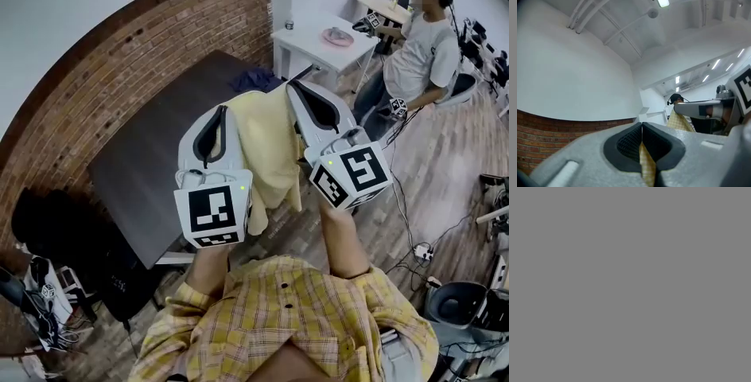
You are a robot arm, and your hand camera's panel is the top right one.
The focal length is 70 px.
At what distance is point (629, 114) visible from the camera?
4.389ft

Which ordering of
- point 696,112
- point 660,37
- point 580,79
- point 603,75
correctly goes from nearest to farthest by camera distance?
point 696,112 → point 580,79 → point 603,75 → point 660,37

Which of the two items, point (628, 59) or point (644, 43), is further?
point (628, 59)

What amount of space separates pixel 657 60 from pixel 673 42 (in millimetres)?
803

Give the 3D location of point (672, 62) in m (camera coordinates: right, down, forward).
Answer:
(0.942, -0.775, 1.393)

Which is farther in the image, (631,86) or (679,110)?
(631,86)

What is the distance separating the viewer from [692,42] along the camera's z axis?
1.11 m

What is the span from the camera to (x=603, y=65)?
116.7cm

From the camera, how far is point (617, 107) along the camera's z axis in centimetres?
115.7

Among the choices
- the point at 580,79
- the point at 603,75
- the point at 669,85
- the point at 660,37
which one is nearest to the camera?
the point at 580,79

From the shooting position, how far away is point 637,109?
1555mm

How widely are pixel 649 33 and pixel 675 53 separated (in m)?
0.87

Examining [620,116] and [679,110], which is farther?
[620,116]

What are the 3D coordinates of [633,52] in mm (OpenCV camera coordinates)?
(-48, -1182, 1713)

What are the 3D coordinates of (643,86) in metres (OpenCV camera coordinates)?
(0.255, -0.200, 1.739)

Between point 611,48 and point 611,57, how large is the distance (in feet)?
1.12

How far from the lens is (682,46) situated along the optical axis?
1.27m

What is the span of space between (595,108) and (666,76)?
154.2cm

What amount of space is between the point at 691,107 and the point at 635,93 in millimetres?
1597

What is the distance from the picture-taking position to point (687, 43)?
1.21 m

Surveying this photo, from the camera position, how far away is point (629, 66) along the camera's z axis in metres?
2.11

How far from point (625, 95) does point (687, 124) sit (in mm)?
1367

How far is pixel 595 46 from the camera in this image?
1.09m
